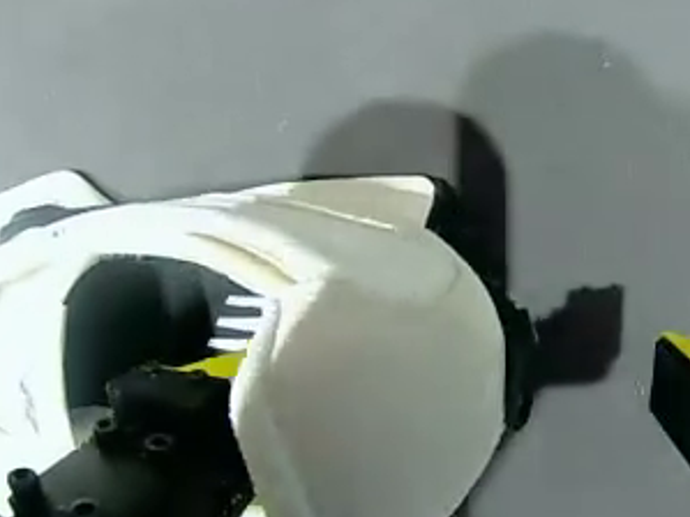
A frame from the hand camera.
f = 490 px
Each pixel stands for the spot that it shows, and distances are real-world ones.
The Euclidean distance from pixel (176, 174) to pixel (633, 446) measures 20.7 cm.
Pixel (342, 28) and pixel (160, 102) sit about 8.1 cm from each other.
Looking through the camera, pixel (559, 12) is about 14.3 cm away.
The camera depth at pixel (356, 266) is 8.4 cm.
The depth of pixel (176, 174) is 18.5 cm.
